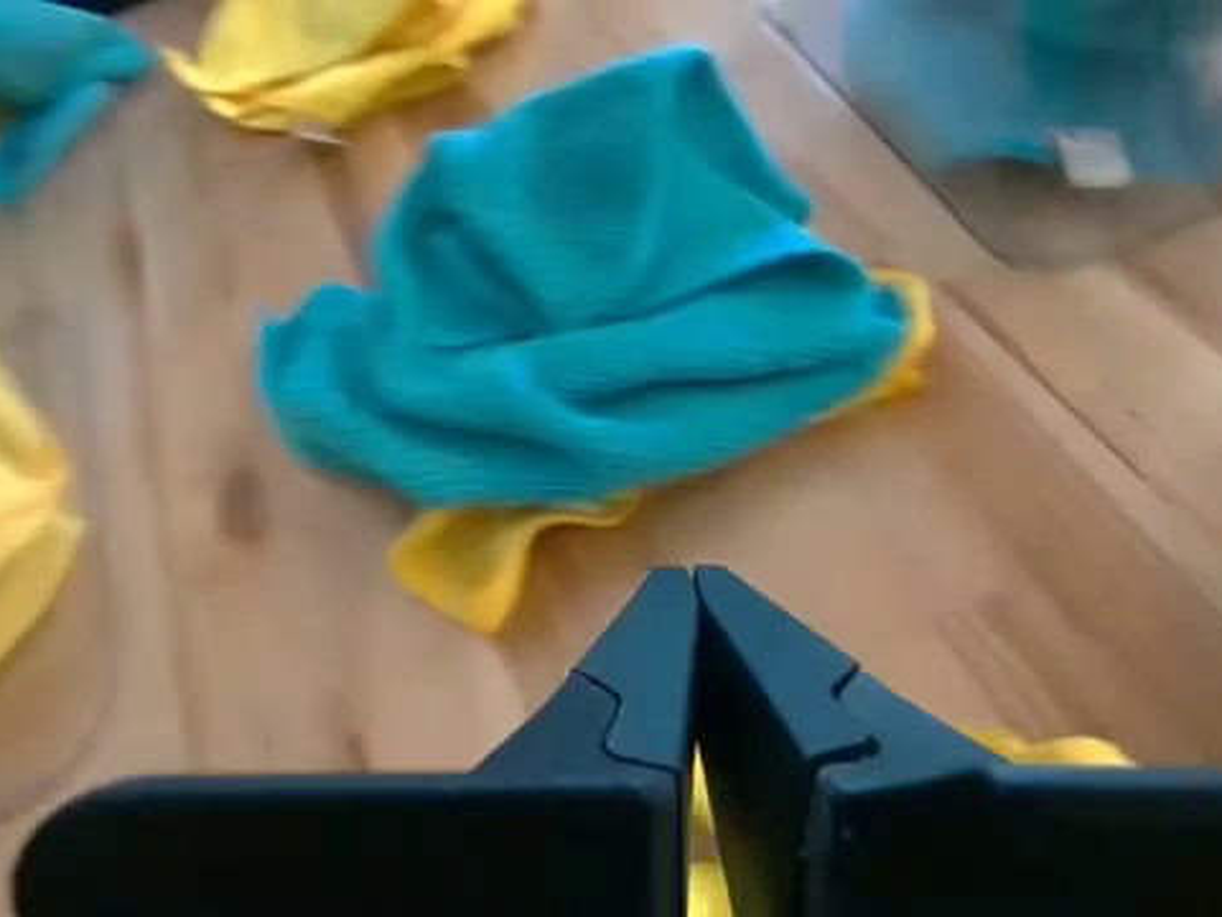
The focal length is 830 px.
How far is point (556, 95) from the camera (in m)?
0.271
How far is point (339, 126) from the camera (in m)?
0.404
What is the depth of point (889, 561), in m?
0.230
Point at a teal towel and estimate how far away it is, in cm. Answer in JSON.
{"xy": [594, 304], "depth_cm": 25.1}
